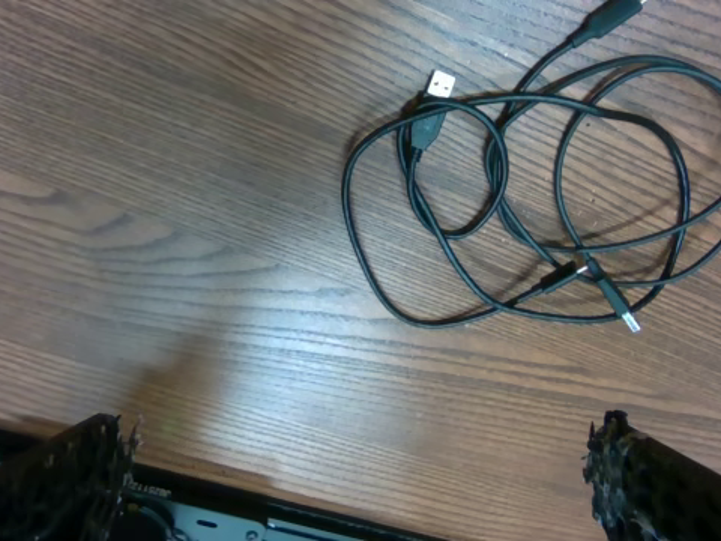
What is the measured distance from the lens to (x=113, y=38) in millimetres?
248

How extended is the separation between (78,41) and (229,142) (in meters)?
0.087

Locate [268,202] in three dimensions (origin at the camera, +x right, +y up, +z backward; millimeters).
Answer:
(-54, 40, -288)

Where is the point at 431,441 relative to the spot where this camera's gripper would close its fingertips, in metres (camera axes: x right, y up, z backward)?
(0.055, -0.097, -0.279)

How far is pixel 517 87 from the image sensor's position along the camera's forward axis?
0.261 m

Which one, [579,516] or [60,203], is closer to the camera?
[60,203]

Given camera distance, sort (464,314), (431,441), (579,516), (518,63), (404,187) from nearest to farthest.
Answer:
(518,63), (404,187), (464,314), (431,441), (579,516)

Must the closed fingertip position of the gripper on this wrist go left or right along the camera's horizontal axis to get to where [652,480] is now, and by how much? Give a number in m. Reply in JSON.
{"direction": "right", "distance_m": 0.047}

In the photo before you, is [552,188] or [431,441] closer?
[552,188]

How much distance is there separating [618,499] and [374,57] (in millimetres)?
229

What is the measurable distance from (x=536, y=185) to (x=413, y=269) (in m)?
0.089

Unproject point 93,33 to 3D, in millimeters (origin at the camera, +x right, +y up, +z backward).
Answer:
(-135, 120, -247)

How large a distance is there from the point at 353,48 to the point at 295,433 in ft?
0.884

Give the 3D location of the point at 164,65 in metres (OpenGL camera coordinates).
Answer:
(-0.102, 0.107, -0.254)

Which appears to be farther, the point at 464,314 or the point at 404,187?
the point at 464,314

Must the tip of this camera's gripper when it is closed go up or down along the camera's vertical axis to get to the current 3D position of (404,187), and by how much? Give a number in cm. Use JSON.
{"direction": "up", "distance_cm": 8.2}

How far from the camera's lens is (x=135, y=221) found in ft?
0.958

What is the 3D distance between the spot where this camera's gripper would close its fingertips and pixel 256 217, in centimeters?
21.6

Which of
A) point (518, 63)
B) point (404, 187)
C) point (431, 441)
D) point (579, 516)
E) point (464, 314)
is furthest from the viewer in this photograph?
point (579, 516)

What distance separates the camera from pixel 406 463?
38.5 centimetres

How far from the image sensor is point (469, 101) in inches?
10.28

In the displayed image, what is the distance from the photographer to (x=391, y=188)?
28.5cm

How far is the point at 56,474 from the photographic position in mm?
76

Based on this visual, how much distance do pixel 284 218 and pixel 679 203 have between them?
0.781ft

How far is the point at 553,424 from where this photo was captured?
36.9 cm

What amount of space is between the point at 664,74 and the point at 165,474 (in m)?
0.434

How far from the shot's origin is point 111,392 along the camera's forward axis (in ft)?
1.148
